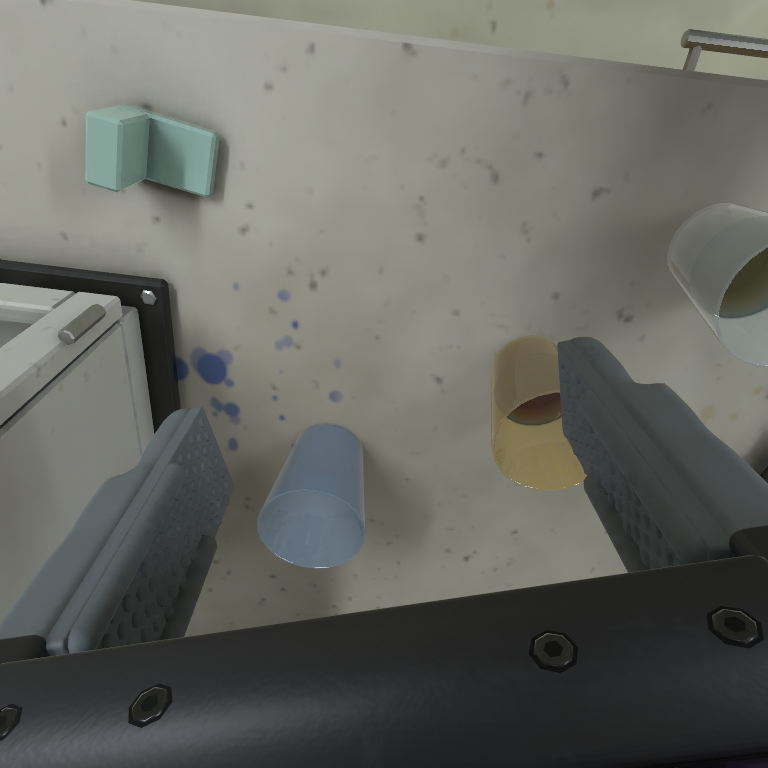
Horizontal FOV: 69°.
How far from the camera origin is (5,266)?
1.317 ft

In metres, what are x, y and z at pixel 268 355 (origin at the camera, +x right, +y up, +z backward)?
(-0.092, 0.023, -0.440)

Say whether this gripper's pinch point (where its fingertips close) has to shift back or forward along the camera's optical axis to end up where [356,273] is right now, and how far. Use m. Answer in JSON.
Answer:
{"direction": "forward", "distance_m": 0.248}

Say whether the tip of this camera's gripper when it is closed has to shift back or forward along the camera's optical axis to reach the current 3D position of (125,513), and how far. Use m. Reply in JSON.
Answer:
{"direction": "back", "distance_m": 0.041}

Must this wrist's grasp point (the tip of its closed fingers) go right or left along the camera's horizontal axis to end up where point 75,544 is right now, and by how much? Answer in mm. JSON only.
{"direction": "left", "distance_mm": 59}

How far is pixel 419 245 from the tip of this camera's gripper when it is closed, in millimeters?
260

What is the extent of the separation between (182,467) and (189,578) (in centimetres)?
2.5

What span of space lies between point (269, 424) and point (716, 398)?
363mm

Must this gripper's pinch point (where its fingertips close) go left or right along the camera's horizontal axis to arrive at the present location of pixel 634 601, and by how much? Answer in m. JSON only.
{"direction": "right", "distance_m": 0.027}

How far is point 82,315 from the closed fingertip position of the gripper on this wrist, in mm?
264

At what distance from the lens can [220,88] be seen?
344mm

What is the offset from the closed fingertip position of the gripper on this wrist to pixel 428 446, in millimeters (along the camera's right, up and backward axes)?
(38, -44, -325)

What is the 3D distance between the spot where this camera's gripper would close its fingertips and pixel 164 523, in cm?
6.2

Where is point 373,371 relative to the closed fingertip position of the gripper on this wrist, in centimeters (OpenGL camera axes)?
(-0.9, 1.9, -29.0)

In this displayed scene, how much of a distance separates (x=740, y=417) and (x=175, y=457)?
46.2 cm

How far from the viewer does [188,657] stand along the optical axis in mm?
65

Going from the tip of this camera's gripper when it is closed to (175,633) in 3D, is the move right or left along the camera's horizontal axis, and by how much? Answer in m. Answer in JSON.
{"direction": "left", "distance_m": 0.042}

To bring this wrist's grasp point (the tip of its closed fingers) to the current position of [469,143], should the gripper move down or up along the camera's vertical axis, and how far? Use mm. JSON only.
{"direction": "up", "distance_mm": 162}

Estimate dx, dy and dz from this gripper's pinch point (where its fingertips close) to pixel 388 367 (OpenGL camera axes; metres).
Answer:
(0.003, 0.023, -0.287)

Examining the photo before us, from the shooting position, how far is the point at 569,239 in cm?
38.1
